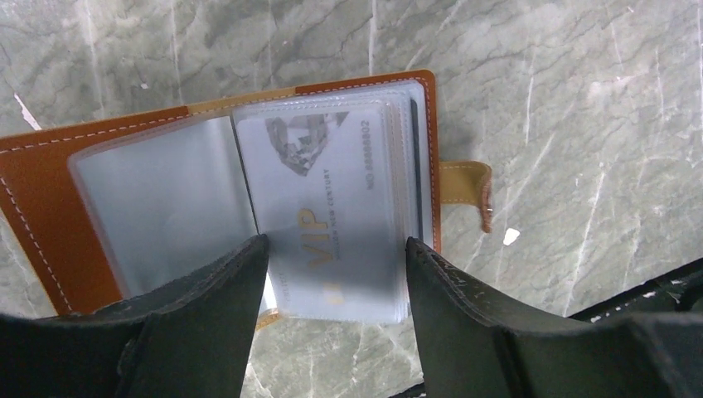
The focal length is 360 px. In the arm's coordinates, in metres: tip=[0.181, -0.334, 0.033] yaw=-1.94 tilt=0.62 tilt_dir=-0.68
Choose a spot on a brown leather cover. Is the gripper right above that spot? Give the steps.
Brown leather cover: pixel (42, 207)
Going straight down, the gripper lands at: (335, 243)
Offset right in the picture ~ -0.082 m
Offset up in the picture ~ 0.033 m
Picture right, in the arm's axes = (cos(yaw), sin(yaw)) = (cos(-1.94), sin(-1.94)) = (-0.361, -0.933)
Picture up, in the arm's axes = (-sin(yaw), cos(yaw)) = (0.933, -0.361)
Move = offset right * picture right + offset up * picture up = -0.082 * (-0.361, -0.933) + 0.033 * (0.933, -0.361) = (0.060, 0.065) m
Goal = tip + move = (0.181, -0.334) + (0.060, 0.065) = (0.241, -0.269) m
Distance to move = sqrt(0.060**2 + 0.065**2) = 0.088 m
Lined up (within 0.02 m)? 0.088 >= 0.02, so no
